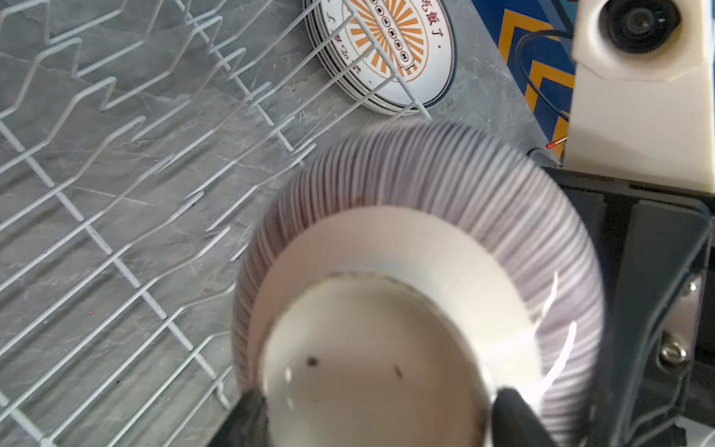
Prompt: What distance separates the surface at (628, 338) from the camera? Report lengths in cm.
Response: 12.1 centimetres

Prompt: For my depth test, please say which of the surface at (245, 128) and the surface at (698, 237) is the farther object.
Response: The surface at (245, 128)

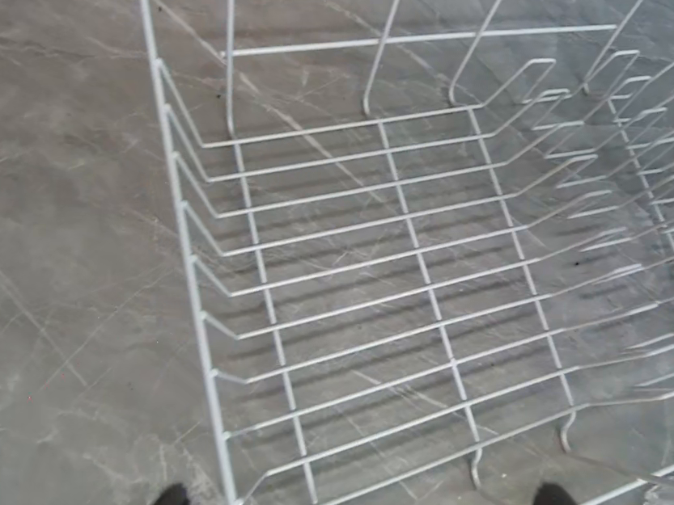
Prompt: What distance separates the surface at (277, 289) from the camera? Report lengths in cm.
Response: 38.2 centimetres

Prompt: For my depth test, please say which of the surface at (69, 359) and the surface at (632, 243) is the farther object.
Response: The surface at (632, 243)

